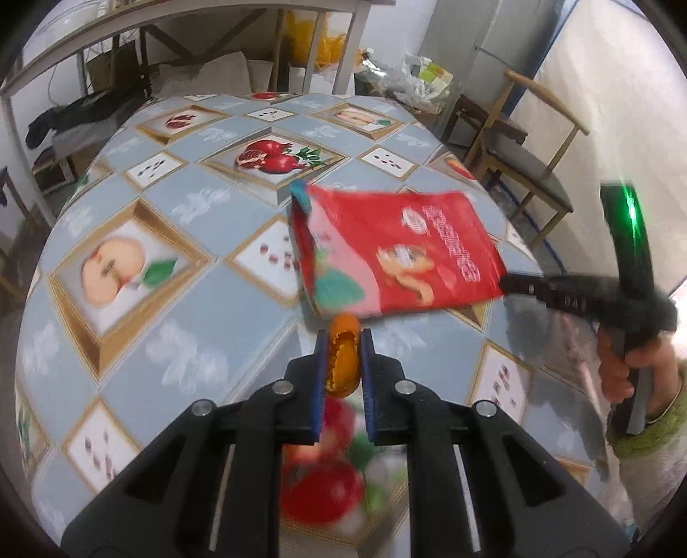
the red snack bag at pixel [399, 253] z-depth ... 216 mm
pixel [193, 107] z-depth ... 342 mm
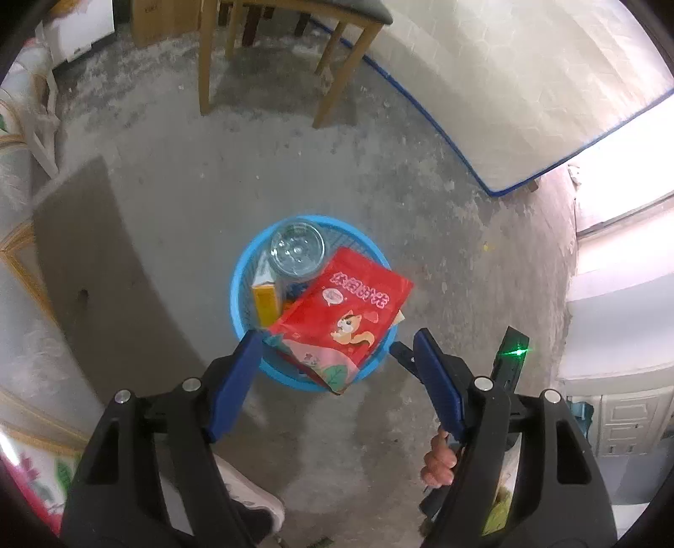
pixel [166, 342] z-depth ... 425 mm
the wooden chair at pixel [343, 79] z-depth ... 512 mm
